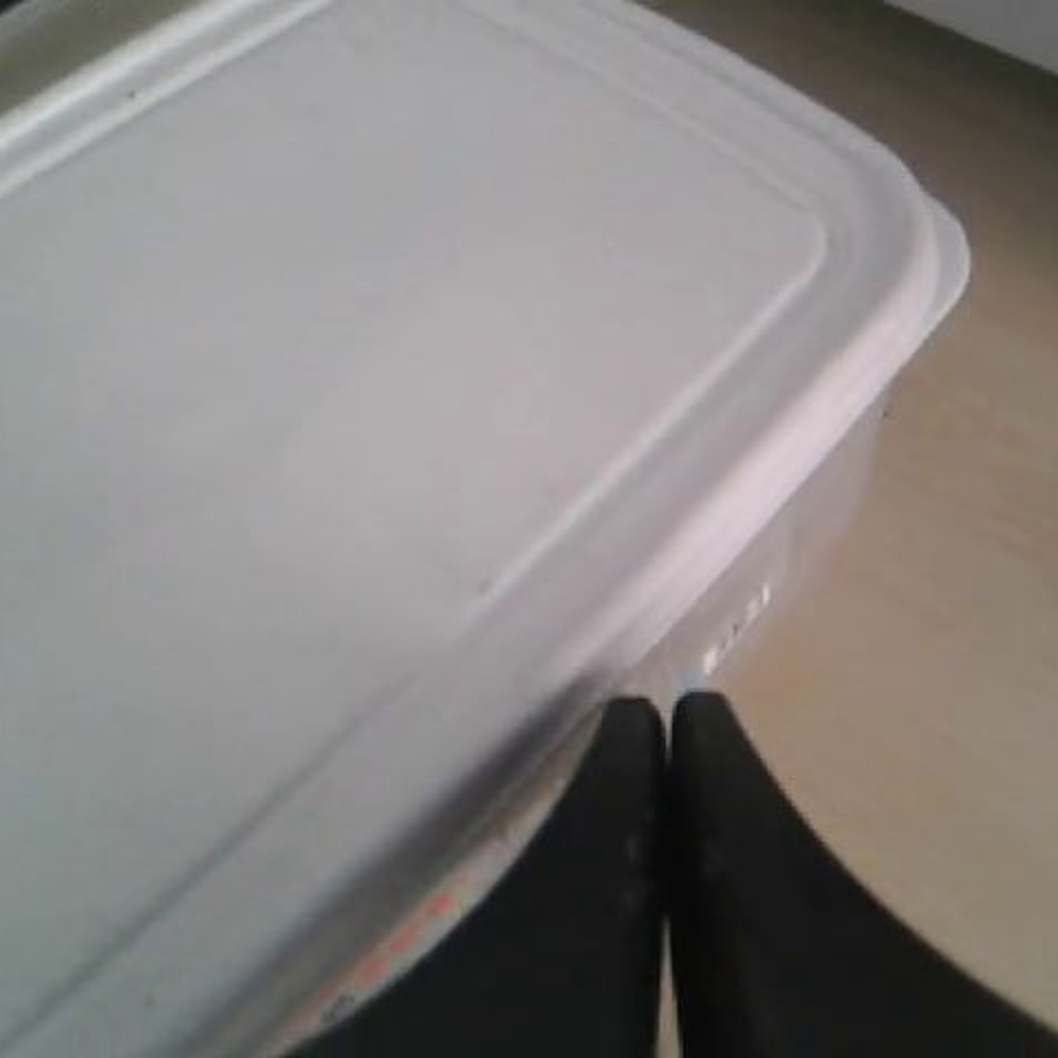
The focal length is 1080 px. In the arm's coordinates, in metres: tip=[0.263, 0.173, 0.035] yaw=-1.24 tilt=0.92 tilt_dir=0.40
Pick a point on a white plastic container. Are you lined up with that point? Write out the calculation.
White plastic container: at (366, 375)
Spot straight below the gripper: (689, 883)
Offset right in the picture ~ -0.040 m
Offset up in the picture ~ 0.053 m
Picture right, in the arm's axes = (cos(yaw), sin(yaw)) = (cos(-1.24), sin(-1.24)) = (0.325, -0.946)
Picture up, in the arm's axes = (-sin(yaw), cos(yaw)) = (0.946, 0.325)
Move = offset right * picture right + offset up * picture up = -0.040 * (0.325, -0.946) + 0.053 * (0.946, 0.325) = (0.037, 0.055) m
Goal = tip + move = (0.263, 0.173) + (0.037, 0.055) = (0.300, 0.228) m
Distance to move = sqrt(0.037**2 + 0.055**2) = 0.066 m
Lined up (within 0.02 m)? 0.066 >= 0.02, so no
